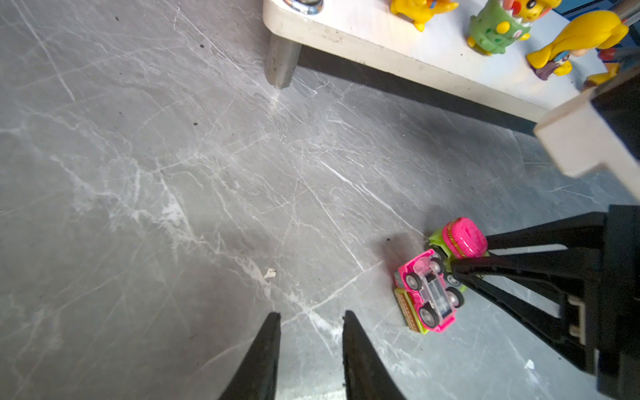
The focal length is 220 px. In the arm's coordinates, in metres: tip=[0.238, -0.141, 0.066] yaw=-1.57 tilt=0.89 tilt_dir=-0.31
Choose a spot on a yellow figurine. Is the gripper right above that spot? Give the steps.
Yellow figurine: pixel (552, 57)
Spot straight below the gripper: (278, 312)
Error right in the picture ≈ 0.241 m
Error up in the picture ≈ 0.209 m
Picture right, in the arm's axes = (cos(yaw), sin(yaw)) = (cos(-1.57), sin(-1.57)) = (0.001, -1.000)
Picture up, in the arm's axes = (-sin(yaw), cos(yaw)) = (1.000, 0.001)
Move = error right · picture right + error up · picture up = 0.241 · (0.001, -1.000) + 0.209 · (1.000, 0.001) = (0.209, -0.241) m
New position = tip + move = (0.238, -0.141) + (0.209, -0.241) = (0.447, -0.382) m
Distance to move = √(0.209² + (-0.241)²) = 0.319 m
Lined up (within 0.02 m)? 0.319 ≥ 0.02, so no
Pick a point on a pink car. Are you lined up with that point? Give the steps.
Pink car: pixel (430, 302)
Spot straight below the gripper: (278, 312)
Error right in the picture ≈ 0.096 m
Error up in the picture ≈ 0.004 m
Picture right, in the arm's axes = (cos(yaw), sin(yaw)) = (cos(-1.57), sin(-1.57)) = (0.001, -1.000)
Picture up, in the arm's axes = (-sin(yaw), cos(yaw)) = (1.000, 0.001)
Move = error right · picture right + error up · picture up = 0.096 · (0.001, -1.000) + 0.004 · (1.000, 0.001) = (0.004, -0.096) m
New position = tip + move = (0.238, -0.141) + (0.004, -0.096) = (0.242, -0.237) m
Distance to move = √(0.004² + (-0.096)²) = 0.096 m
Lined up (within 0.02 m)? 0.096 ≥ 0.02, so no
